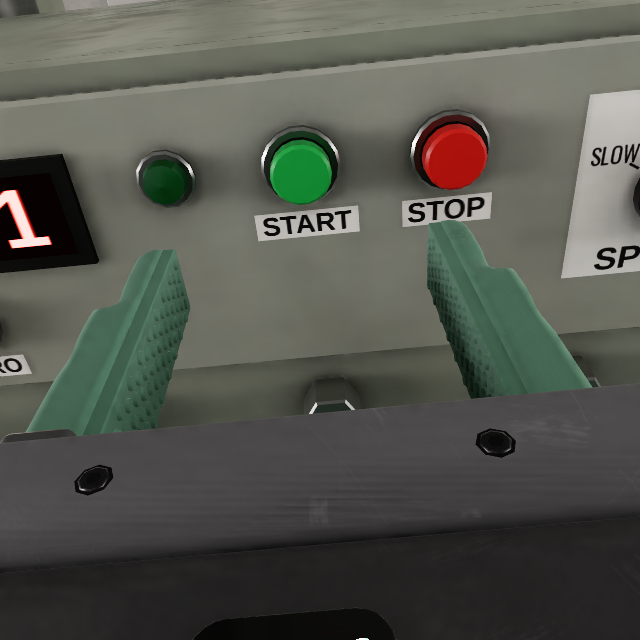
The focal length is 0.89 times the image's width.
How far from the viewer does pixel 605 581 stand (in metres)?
0.05

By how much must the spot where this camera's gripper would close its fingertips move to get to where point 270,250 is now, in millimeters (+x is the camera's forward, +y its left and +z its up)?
(92, 18, 16)

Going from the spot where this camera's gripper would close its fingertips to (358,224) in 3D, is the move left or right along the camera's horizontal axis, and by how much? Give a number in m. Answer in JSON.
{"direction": "right", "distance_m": 0.021}

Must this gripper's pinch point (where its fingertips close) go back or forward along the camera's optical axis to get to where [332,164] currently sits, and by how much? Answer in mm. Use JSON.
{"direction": "forward", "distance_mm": 66}

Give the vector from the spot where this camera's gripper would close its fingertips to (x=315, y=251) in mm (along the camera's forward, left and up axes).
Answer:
(93, -2, 15)

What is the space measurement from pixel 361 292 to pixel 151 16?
0.24 meters

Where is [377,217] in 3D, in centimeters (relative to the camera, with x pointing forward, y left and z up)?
(24.8, -2.5, 4.4)

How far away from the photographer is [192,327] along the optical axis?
0.28 m

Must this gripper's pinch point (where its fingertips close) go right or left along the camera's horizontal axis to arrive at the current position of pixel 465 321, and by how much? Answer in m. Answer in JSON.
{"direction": "right", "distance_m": 0.036}

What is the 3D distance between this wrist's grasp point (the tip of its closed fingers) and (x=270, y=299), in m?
0.11

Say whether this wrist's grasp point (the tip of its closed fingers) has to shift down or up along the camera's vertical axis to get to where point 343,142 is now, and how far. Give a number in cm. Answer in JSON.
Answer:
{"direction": "up", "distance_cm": 5.6}

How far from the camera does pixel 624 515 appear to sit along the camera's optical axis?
2.48 inches

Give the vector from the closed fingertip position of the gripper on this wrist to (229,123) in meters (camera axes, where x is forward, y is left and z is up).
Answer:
(0.061, 0.031, 0.062)

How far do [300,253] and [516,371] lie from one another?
165mm

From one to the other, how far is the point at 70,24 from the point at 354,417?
15.42 inches

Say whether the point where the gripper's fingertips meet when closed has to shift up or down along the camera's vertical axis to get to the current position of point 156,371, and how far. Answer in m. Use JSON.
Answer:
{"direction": "down", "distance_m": 0.027}

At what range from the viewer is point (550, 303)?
275 mm

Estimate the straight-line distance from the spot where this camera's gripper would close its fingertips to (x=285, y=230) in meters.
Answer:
0.09

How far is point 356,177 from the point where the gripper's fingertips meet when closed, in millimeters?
89

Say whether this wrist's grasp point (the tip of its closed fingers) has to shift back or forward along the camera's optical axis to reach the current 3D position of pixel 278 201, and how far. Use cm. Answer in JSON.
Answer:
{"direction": "forward", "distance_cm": 7.9}
